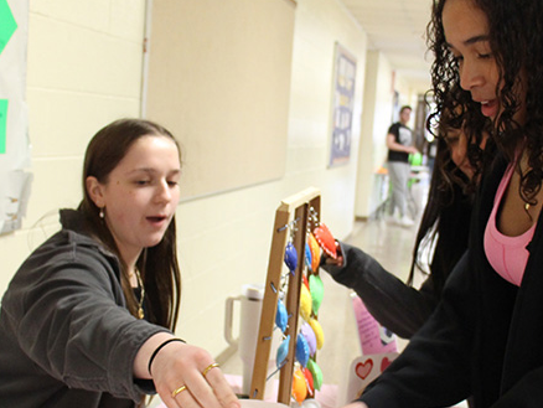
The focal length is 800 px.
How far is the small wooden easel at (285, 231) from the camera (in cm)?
135.9
